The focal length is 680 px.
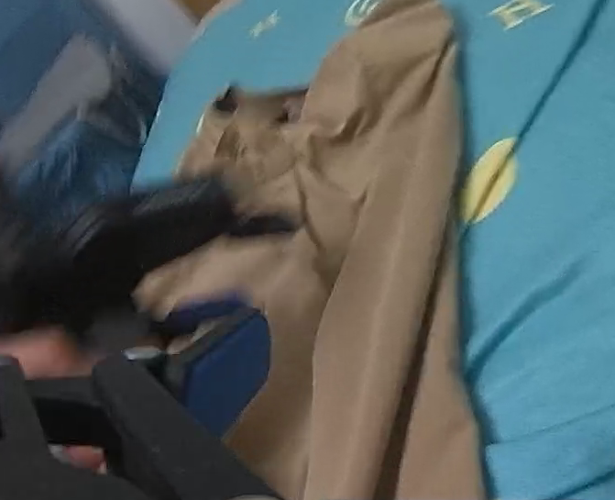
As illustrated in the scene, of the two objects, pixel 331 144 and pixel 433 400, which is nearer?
pixel 433 400

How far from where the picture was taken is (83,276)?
304mm

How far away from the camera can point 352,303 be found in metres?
0.38

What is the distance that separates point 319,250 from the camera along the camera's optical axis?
0.43 meters

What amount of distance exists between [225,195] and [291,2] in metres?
0.59

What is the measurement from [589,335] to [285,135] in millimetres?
287

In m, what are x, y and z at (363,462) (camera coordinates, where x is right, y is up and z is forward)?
(0.022, -0.098, 0.302)

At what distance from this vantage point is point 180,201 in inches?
12.56

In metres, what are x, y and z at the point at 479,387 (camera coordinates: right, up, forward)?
(0.078, -0.065, 0.305)

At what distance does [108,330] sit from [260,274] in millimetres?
157

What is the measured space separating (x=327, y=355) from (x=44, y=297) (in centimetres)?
15.3

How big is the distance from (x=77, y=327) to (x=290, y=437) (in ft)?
0.40

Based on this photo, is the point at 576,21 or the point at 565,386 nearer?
the point at 565,386

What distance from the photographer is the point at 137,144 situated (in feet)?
3.80

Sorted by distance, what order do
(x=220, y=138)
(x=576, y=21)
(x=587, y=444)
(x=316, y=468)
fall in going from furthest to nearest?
(x=220, y=138), (x=576, y=21), (x=316, y=468), (x=587, y=444)

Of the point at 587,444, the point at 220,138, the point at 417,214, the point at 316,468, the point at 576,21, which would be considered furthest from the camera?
the point at 220,138

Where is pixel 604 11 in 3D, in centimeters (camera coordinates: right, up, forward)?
(22.0, 17.8, 45.3)

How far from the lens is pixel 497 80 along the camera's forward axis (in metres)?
0.46

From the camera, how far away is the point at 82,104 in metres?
1.10

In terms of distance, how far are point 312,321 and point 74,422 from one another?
12.10 inches

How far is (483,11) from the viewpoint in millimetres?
537

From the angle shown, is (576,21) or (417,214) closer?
(417,214)

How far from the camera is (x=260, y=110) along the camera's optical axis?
604 millimetres
